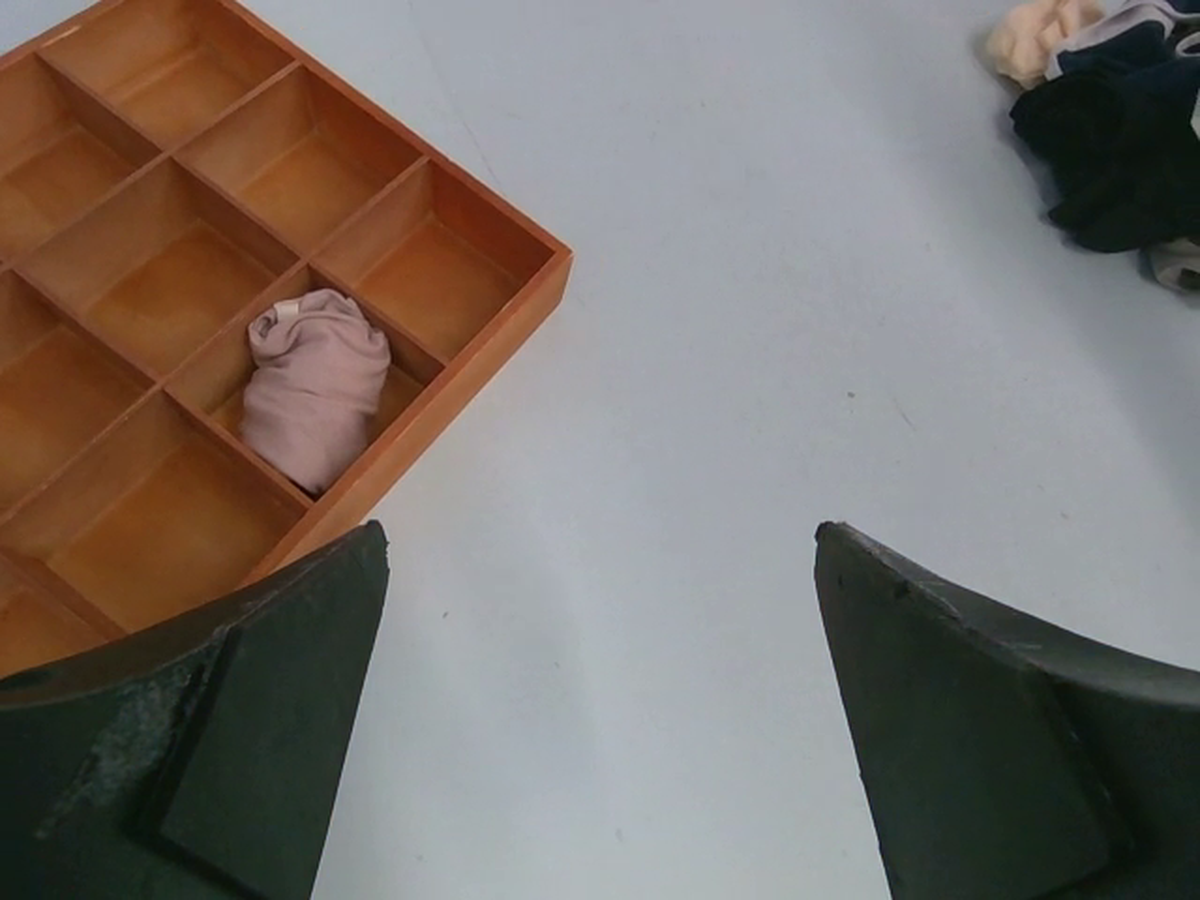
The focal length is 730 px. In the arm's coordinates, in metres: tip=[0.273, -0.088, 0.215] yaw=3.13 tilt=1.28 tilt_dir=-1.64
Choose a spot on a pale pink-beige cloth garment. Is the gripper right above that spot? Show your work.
Pale pink-beige cloth garment: pixel (323, 360)
Spot straight below the gripper: (518, 662)
Offset right in the picture ≈ -0.094 m
Offset up in the picture ≈ 0.122 m
Picture right, in the arm's axes = (cos(yaw), sin(yaw)) = (cos(3.13), sin(3.13)) = (-1.000, 0.012)
Picture up, in the arm's axes = (-sin(yaw), cos(yaw)) = (-0.012, -1.000)
Move = offset right × picture right + offset up × picture up = -0.094 × (-1.000, 0.012) + 0.122 × (-0.012, -1.000) = (0.093, -0.123) m
Goal = tip + move = (0.273, -0.088) + (0.093, -0.123) = (0.366, -0.211) m
Length of the move = √(0.093² + (-0.123)²) = 0.154 m
Lined up (within 0.02 m)? 0.154 ≥ 0.02, so no
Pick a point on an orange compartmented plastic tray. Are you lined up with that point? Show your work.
Orange compartmented plastic tray: pixel (197, 177)
Spot straight below the gripper: (518, 662)
Offset right in the picture ≈ -0.162 m
Offset up in the picture ≈ 0.210 m
Picture right, in the arm's axes = (cos(yaw), sin(yaw)) = (cos(3.13), sin(3.13)) = (-1.000, 0.012)
Picture up, in the arm's axes = (-sin(yaw), cos(yaw)) = (-0.012, -1.000)
Move = offset right × picture right + offset up × picture up = -0.162 × (-1.000, 0.012) + 0.210 × (-0.012, -1.000) = (0.159, -0.212) m
Goal = tip + move = (0.273, -0.088) + (0.159, -0.212) = (0.432, -0.300) m
Length of the move = √(0.159² + (-0.212)²) = 0.265 m
Lined up (within 0.02 m)? 0.265 ≥ 0.02, so no
